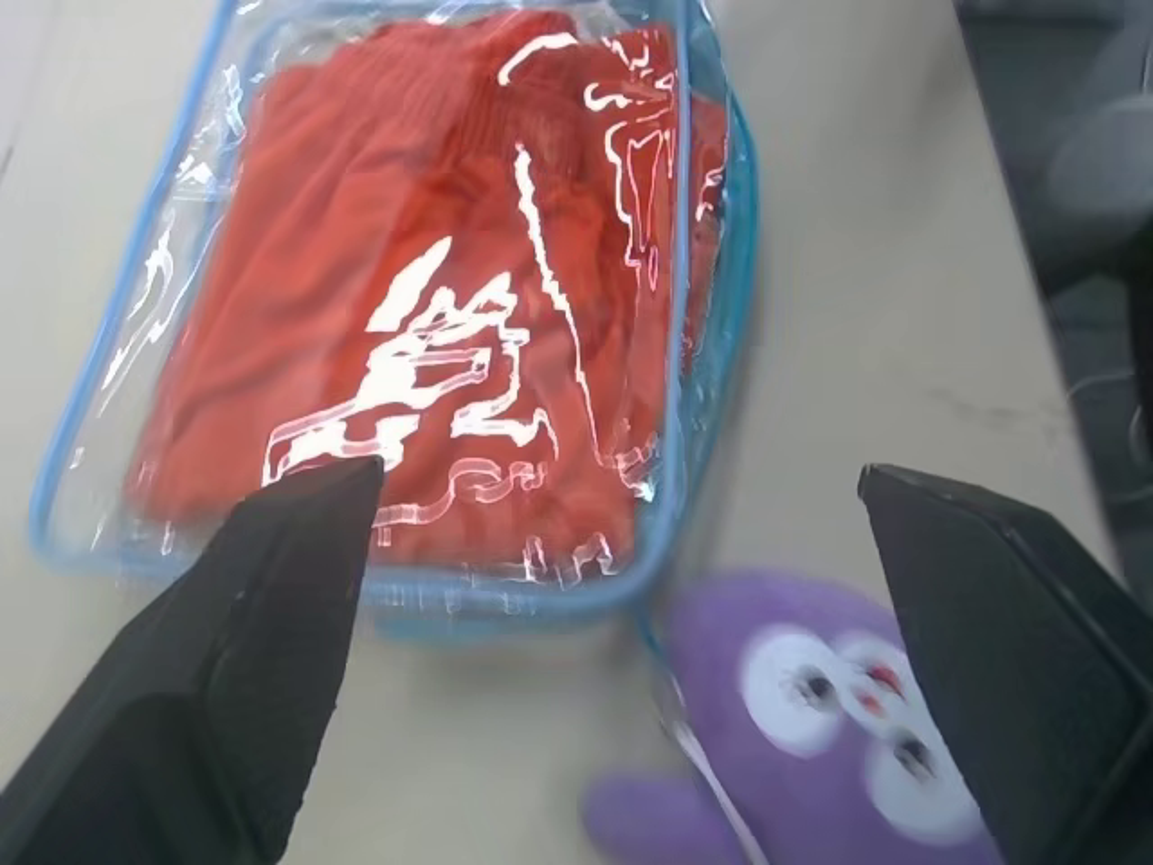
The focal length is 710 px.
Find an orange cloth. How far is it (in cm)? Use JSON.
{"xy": [438, 289], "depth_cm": 21.6}
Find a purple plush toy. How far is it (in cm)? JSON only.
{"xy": [806, 712], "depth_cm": 16.6}
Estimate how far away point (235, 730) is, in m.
0.060
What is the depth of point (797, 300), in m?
0.229
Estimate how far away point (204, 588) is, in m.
0.065
